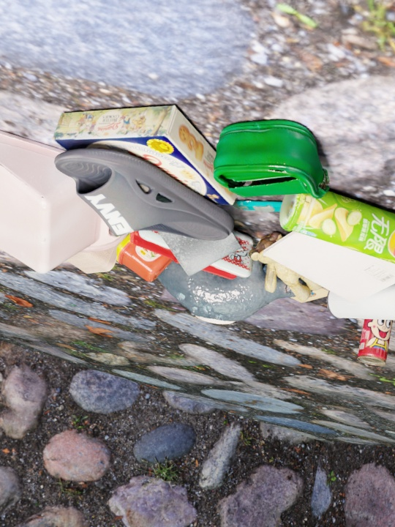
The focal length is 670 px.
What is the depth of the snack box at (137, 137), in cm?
90.3
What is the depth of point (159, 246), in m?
1.044
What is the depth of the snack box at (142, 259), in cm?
115.2
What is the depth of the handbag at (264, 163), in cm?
83.6
